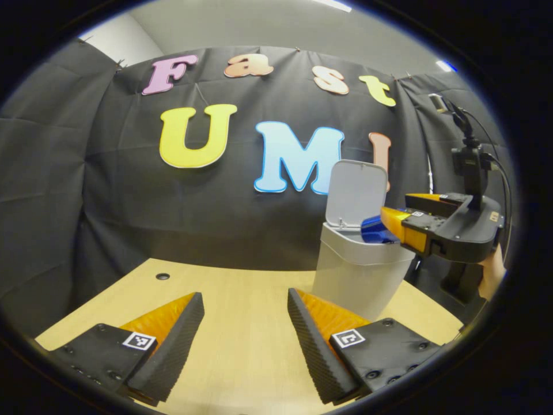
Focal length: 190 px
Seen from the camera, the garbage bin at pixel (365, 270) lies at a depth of 33 cm.
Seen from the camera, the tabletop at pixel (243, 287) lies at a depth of 61 cm.
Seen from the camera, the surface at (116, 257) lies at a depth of 65 cm.
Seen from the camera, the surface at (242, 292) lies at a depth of 58 cm.
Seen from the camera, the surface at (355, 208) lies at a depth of 53 cm.
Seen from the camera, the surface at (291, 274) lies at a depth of 76 cm.
